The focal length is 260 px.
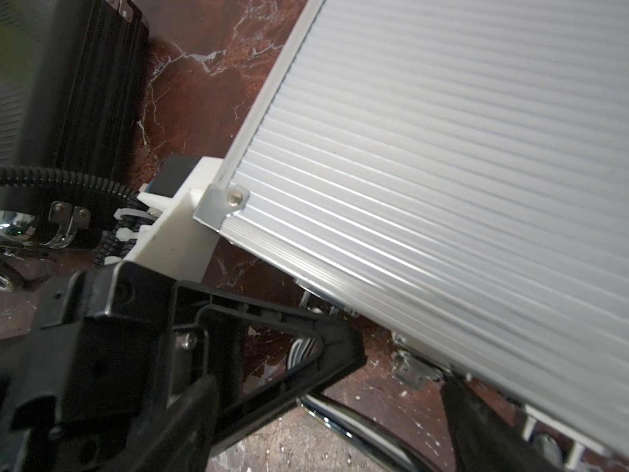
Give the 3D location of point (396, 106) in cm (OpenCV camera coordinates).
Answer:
(3.4, -5.0, 10.8)

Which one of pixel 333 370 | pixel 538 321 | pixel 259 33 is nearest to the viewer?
pixel 538 321

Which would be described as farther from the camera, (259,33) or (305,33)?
(259,33)

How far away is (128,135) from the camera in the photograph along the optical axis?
0.237 m

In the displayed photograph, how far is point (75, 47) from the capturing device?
0.199m

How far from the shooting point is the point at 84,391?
0.087 meters

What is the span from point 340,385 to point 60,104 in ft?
0.836

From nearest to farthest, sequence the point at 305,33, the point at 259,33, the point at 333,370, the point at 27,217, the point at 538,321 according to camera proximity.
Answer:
the point at 538,321
the point at 333,370
the point at 305,33
the point at 27,217
the point at 259,33

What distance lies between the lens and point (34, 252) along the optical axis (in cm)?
20.6

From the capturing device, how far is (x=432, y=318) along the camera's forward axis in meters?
0.091

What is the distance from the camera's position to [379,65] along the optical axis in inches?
4.48

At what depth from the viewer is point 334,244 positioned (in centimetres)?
10.6

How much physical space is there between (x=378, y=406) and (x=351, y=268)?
0.300 ft

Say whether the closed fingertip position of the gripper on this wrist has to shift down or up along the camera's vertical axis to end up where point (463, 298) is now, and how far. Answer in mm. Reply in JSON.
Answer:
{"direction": "up", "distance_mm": 31}

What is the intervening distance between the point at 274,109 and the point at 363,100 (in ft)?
0.138

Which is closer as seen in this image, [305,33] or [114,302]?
[114,302]

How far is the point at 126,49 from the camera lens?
233 millimetres

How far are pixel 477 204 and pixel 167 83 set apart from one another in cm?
27.1

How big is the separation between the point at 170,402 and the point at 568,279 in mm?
142

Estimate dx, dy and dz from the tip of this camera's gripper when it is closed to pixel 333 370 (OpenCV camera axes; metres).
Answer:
(0.003, -0.001, 0.011)

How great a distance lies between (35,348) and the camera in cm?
9.0

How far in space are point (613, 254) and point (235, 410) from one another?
13.7cm

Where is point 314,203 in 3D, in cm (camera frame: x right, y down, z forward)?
(0.0, -1.3, 11.2)

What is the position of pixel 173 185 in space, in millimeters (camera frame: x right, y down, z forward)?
(-78, -27, 153)

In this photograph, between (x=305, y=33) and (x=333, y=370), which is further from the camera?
(x=305, y=33)

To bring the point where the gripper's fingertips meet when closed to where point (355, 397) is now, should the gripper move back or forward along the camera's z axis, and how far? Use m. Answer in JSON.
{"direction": "forward", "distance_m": 0.056}

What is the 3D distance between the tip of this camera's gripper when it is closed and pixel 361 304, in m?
0.030
